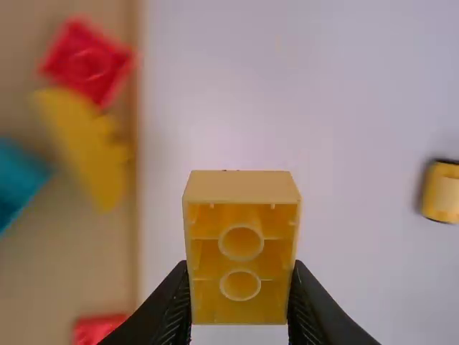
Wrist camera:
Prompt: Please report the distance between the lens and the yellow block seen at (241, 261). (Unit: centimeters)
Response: 8.3 centimeters

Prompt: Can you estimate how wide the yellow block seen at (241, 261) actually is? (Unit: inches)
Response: 1.2 inches

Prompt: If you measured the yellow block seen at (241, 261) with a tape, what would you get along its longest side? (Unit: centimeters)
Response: 5.0 centimeters

